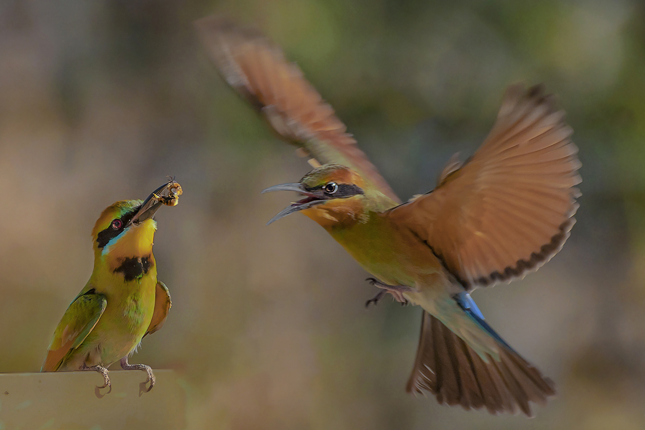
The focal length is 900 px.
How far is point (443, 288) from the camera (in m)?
0.495
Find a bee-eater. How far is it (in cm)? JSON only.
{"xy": [435, 223], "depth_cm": 48.9}
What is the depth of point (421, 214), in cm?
48.5
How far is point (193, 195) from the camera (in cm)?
66.6
